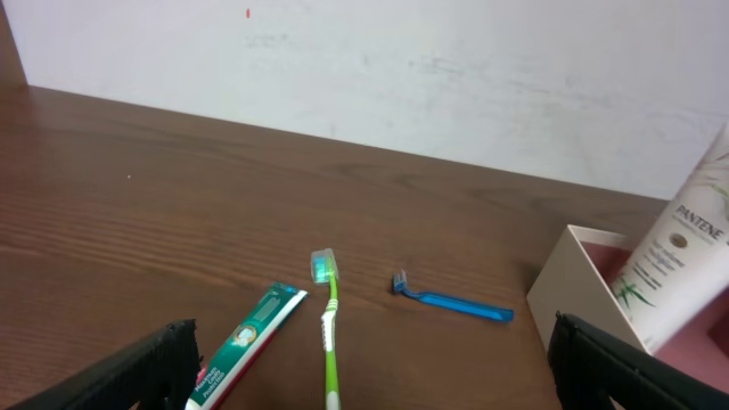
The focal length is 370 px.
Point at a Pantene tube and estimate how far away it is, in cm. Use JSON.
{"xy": [672, 279], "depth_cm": 23.2}
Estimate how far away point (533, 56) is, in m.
0.530
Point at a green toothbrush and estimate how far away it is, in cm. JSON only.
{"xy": [325, 273], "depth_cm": 33.0}
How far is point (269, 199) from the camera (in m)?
0.433
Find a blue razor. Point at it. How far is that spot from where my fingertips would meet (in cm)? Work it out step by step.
Where the fingertips would meet: pixel (363, 336), depth ≈ 9.5 cm
Blue razor: pixel (497, 313), depth ≈ 33.0 cm
Ahead = object depth - fingertip depth = 33.0 - 9.5 = 23.5 cm
Right of the fingertips ≈ 11.7 cm
Down from the fingertips ≈ 6.3 cm
Distance = sqrt(ahead^2 + right^2 + down^2) = sqrt(23.5^2 + 11.7^2 + 6.3^2) = 27.0 cm
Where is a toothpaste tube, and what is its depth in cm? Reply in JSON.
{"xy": [219, 376], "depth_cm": 22.6}
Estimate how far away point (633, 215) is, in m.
0.571
